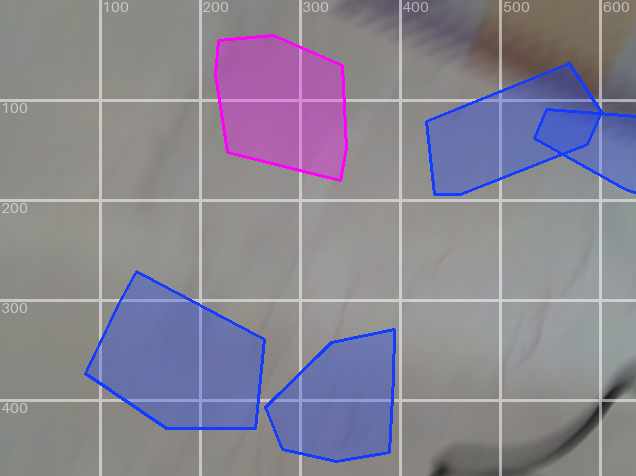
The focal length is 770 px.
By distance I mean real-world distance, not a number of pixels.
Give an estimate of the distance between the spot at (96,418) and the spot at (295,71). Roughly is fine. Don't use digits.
eight inches
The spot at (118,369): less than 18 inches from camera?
yes
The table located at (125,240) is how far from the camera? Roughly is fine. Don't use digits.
twelve inches
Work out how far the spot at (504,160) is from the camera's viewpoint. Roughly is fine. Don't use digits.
fifteen inches
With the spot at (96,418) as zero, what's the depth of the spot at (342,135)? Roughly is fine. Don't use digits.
five inches
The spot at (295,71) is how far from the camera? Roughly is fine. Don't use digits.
sixteen inches
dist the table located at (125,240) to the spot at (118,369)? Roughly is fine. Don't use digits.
two inches
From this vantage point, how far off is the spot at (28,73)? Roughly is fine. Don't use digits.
fourteen inches
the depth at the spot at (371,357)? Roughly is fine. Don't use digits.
eleven inches
